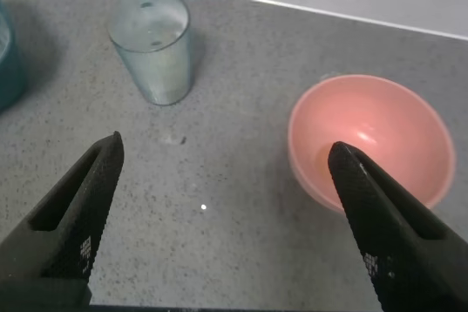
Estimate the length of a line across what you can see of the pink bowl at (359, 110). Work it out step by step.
Physical size ≈ 14.9 cm
Edge pixels: (288, 146), (449, 138)
Size in pixels = √((449 - 288)² + (146 - 138)²) = 161 px
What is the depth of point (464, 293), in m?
0.062
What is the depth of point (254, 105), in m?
0.365
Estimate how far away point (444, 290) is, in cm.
6.3
